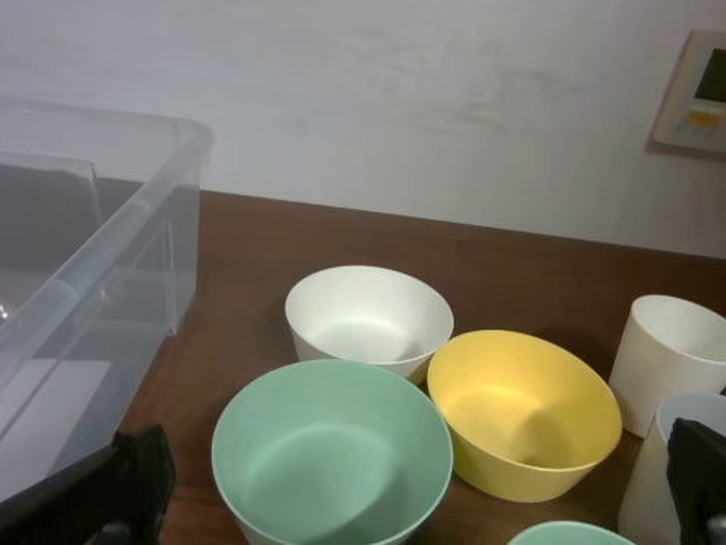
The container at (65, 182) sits forty centimetres from the gripper's fingertips.
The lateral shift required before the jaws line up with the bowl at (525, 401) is eight centimetres to the right.
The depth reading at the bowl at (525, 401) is thirty-five centimetres.
